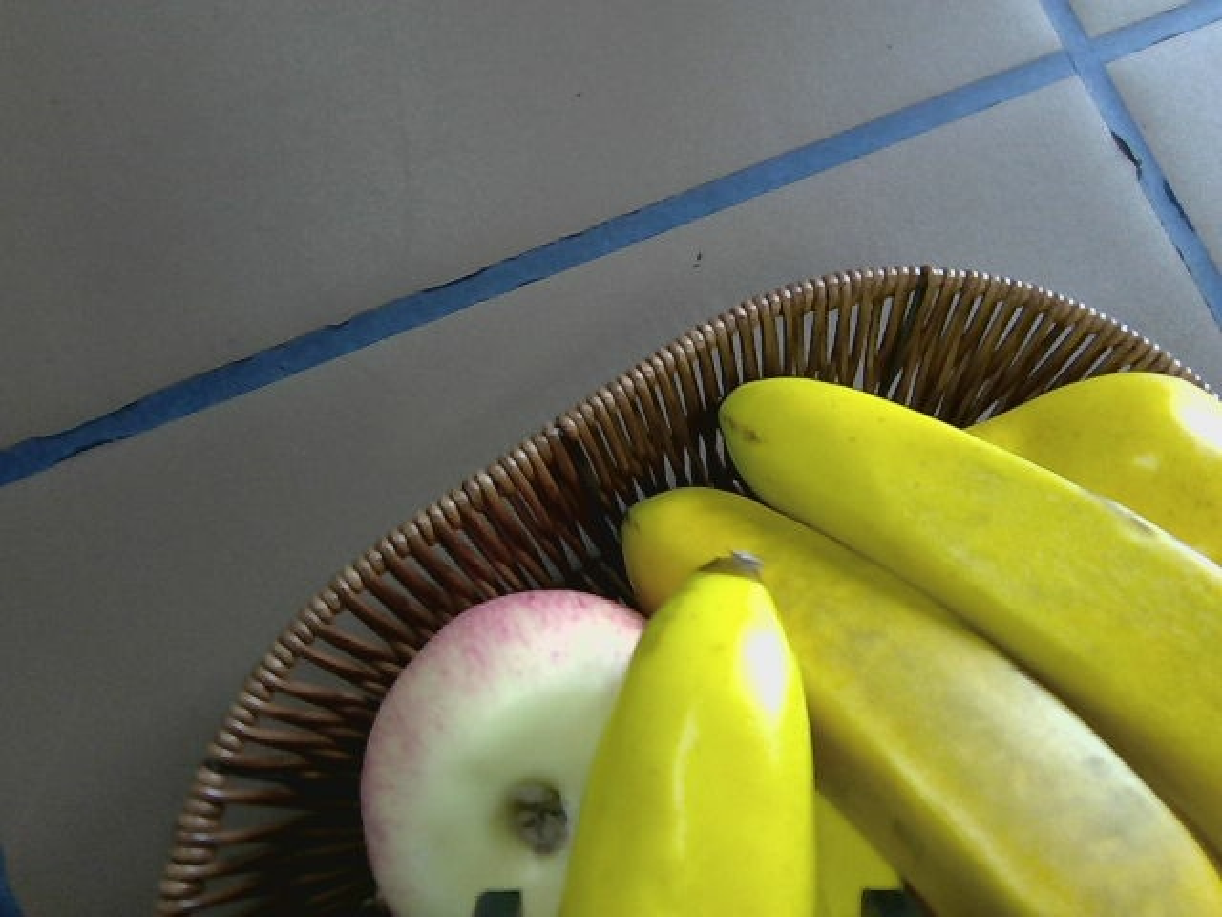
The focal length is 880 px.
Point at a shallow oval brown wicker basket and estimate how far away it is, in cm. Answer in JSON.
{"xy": [961, 344], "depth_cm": 24.8}
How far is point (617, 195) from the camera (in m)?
0.276
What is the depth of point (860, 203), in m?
0.285
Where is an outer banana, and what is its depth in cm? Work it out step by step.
Position in the image: (986, 791)
Edge pixels: (835, 802), (990, 646)
Size in the image = √((990 − 835)² + (802 − 646)²) = 220 px
Real size ≈ 4.2 cm
Depth = focal length × real size ÷ size in the image = 880 × 4.2 ÷ 220 = 16.8 cm
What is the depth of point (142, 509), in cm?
24.4
